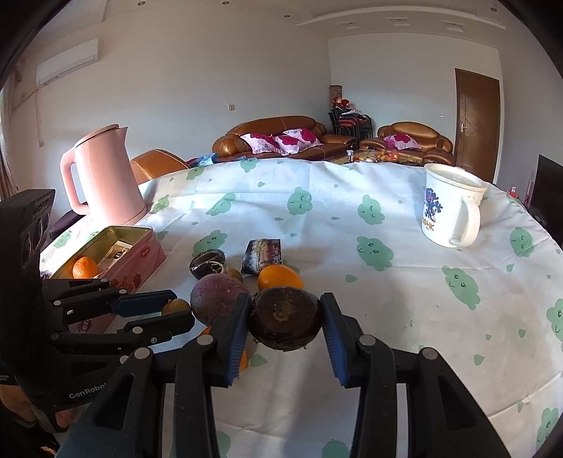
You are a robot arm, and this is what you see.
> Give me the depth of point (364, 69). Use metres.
3.013 m
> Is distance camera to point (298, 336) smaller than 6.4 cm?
no
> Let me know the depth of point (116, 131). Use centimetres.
30.5 cm
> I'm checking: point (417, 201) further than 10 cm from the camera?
yes
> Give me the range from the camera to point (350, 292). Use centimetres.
19.8 cm
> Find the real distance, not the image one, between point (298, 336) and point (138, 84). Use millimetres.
2867 mm
